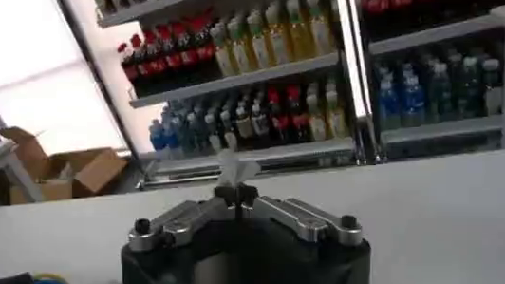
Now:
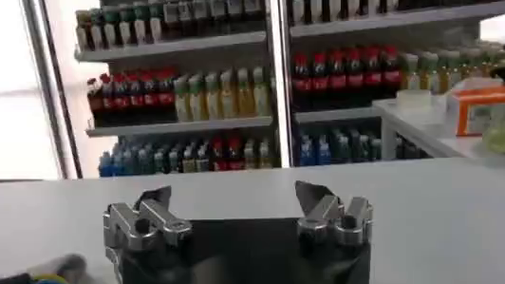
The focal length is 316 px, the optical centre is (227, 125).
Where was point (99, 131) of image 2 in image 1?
[142, 101]
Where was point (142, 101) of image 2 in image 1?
[180, 60]
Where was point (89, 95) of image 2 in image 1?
[123, 64]
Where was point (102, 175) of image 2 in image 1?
[155, 146]
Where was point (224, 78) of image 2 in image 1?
[270, 14]
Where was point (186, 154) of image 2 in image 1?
[239, 112]
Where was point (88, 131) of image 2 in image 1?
[131, 102]
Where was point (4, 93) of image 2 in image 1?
[52, 70]
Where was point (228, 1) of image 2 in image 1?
out of view
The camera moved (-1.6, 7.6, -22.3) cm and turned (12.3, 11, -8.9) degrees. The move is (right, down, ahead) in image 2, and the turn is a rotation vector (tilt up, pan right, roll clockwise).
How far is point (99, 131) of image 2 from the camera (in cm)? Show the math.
Same point in image 1: (142, 101)
Lens distortion: small
With the camera's turn undone = (142, 101) rotated by (-12.3, -11, 8.9) degrees = (72, 151)
Disparity in x = 72 - 99 = -27 px
Pixels from centre = 72 - 227 = -155 px
Depth = (focal length * move right - pixels from centre * move ahead) / disparity = (316 * (-1.6) - (-155) * (-22.3)) / (-27) = (-505.6 - 3456.5) / (-27) = -3962.1 / (-27) = 146.7 cm
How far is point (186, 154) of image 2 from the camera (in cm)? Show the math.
Same point in image 1: (239, 112)
Lens distortion: small
With the camera's turn undone = (239, 112) rotated by (-12.3, -11, 8.9) degrees = (174, 178)
Disparity in y = 178 - 154 = 24 px
Pixels from centre = 178 - 125 = 53 px
Depth = (focal length * move down - pixels from centre * move ahead) / disparity = (316 * 7.6 - 53 * (-22.3)) / 24 = (2401.6 - (-1181.9)) / 24 = 3583.5 / 24 = 149.3 cm
